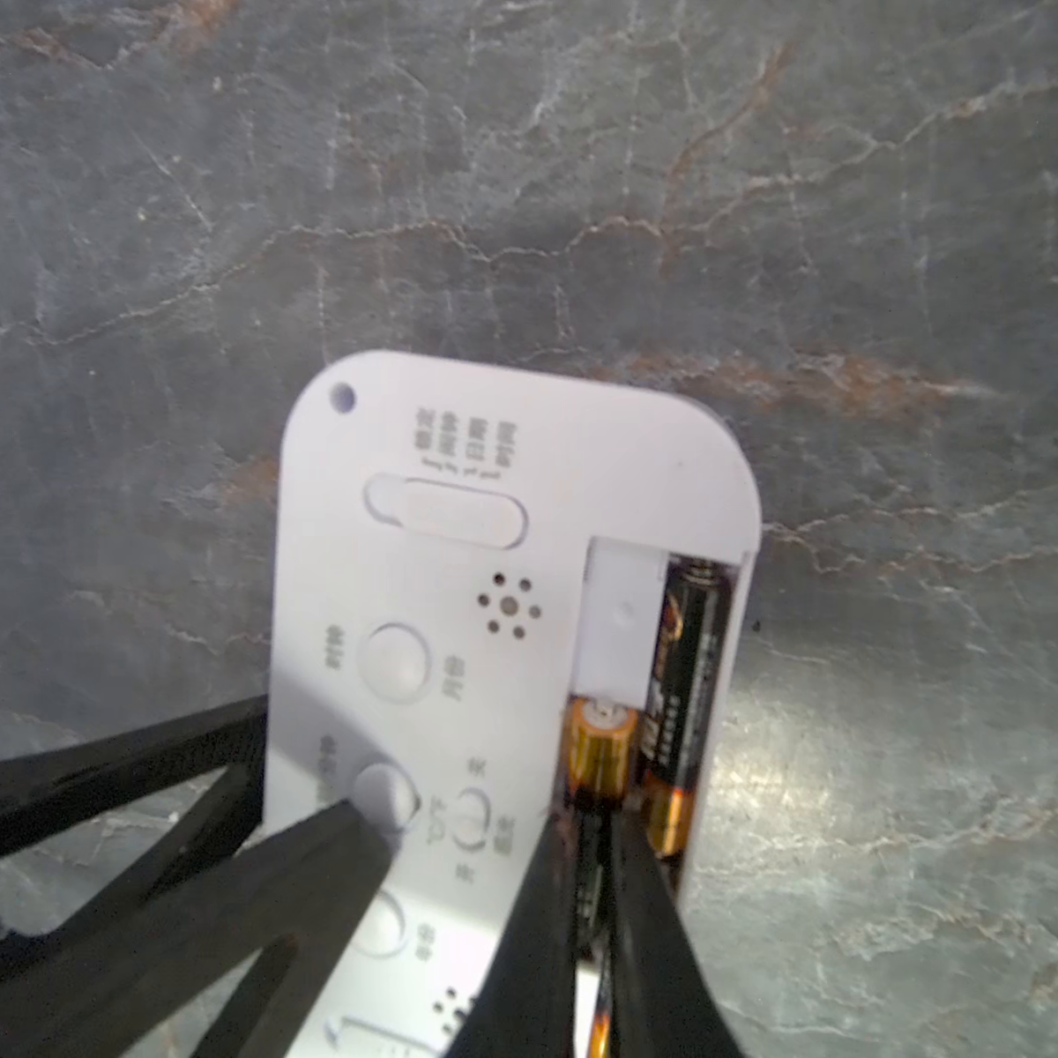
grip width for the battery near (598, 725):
10mm
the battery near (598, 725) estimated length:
15mm
